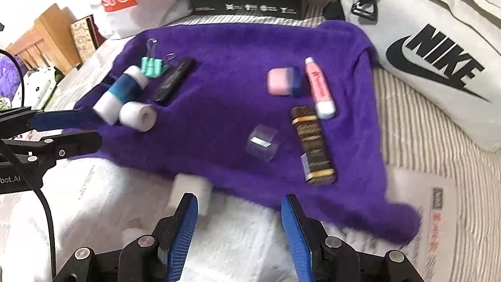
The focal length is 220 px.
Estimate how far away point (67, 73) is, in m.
0.784
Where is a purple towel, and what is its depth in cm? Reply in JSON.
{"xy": [198, 136], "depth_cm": 21.7}
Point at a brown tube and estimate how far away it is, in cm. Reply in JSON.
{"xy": [318, 167], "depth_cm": 17.0}
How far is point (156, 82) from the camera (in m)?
0.275
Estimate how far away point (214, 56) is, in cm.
28.2
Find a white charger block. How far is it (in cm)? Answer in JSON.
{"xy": [198, 186], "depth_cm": 16.7}
